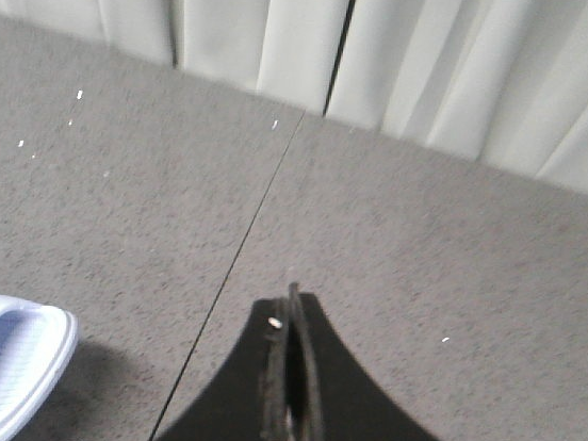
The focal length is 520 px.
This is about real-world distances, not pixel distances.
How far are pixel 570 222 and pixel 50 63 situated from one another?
0.621m

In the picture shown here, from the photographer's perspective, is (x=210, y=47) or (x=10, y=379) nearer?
(x=10, y=379)

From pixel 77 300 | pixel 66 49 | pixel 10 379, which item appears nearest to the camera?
pixel 10 379

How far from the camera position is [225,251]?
1.582ft

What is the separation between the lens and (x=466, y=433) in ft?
1.346

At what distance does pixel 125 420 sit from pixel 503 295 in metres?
0.345

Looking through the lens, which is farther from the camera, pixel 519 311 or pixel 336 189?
pixel 336 189

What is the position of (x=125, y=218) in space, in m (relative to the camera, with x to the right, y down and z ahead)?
(-0.158, -0.002, 0.488)

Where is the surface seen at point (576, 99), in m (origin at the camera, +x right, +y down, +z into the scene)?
(0.288, -0.124, 0.545)

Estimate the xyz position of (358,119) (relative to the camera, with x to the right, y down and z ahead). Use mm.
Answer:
(77, -120, 622)

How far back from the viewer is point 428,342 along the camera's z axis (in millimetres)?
455

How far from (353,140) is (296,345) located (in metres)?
0.537

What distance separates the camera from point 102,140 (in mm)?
551

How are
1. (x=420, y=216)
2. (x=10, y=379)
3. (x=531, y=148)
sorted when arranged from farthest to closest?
(x=531, y=148) > (x=420, y=216) > (x=10, y=379)

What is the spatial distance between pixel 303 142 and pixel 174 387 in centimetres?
31.0

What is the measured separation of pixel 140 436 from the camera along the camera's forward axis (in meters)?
0.369

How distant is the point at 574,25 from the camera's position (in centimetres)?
50.4

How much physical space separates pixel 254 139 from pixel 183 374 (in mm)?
282

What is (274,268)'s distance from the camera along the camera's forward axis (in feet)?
1.571

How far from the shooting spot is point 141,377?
396 mm

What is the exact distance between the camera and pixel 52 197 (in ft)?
1.612

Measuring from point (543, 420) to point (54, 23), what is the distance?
2.222 feet
